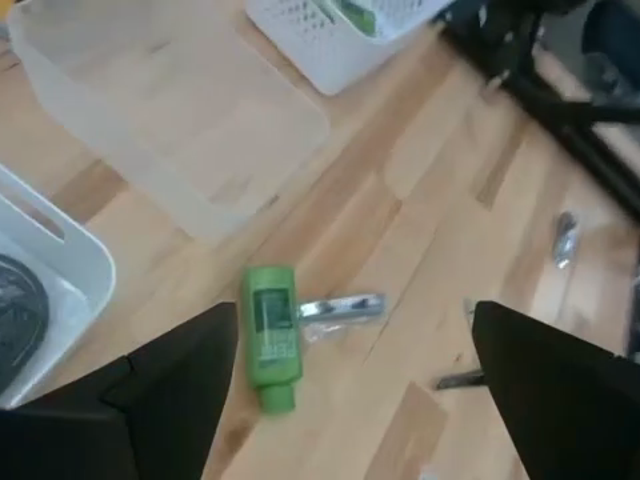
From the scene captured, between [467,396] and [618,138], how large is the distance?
1.809 ft

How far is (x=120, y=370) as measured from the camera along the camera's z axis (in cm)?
6.8

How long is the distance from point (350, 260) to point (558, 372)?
29.8 cm

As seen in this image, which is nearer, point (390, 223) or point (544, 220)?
point (390, 223)

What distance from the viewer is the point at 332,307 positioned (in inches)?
13.23

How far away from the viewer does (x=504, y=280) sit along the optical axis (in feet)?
1.48

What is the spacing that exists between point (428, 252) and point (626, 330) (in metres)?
0.30

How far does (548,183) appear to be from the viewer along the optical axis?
1.832 feet

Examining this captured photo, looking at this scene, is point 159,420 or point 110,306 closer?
point 159,420

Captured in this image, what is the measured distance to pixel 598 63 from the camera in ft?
5.63

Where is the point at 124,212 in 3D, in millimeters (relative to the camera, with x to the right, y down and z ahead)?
(-136, -19, 301)

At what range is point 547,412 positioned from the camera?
0.08m

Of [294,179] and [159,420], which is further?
[294,179]

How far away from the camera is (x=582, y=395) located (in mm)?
69

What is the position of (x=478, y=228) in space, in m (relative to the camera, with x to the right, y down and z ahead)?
(0.170, -0.012, 0.463)

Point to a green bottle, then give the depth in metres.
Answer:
[270, 338], 0.286 metres

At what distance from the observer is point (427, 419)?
34.6 cm

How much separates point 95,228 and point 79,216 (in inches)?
0.50
